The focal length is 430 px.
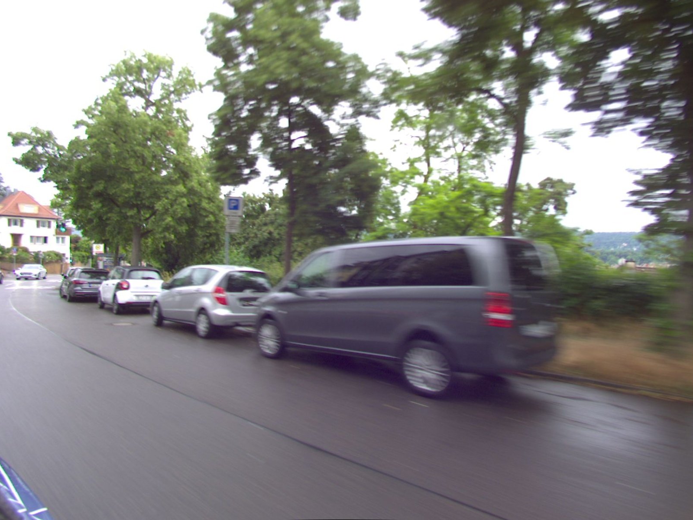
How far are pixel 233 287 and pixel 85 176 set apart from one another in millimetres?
16218

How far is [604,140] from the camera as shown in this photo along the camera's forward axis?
5.96 metres

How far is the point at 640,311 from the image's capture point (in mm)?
9468

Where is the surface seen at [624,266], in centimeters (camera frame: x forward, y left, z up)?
(1014, -651, -16)

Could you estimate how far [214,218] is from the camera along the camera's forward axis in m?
22.4

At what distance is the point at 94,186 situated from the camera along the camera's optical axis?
2080 cm

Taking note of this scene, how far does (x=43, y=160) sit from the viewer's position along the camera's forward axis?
20998 mm

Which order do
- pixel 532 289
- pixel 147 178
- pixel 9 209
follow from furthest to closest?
pixel 9 209
pixel 147 178
pixel 532 289

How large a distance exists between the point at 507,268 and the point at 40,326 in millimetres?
10554

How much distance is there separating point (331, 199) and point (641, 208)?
6684 mm

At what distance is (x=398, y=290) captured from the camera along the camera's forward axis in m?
5.37

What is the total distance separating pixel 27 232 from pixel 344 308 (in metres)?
88.9

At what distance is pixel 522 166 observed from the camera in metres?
12.7

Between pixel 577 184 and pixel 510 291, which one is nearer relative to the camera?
pixel 510 291

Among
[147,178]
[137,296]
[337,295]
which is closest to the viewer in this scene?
[337,295]

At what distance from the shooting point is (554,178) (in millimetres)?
20433

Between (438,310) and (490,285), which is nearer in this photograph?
(490,285)

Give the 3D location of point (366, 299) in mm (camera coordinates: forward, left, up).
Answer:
(5696, -268, -508)

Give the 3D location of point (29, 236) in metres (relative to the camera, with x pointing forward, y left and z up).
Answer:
(75.65, 55.51, 3.97)

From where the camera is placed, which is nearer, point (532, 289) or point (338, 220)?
point (532, 289)

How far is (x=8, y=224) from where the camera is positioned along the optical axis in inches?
2880

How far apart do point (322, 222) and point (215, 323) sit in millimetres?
3640

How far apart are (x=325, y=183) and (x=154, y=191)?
1342cm
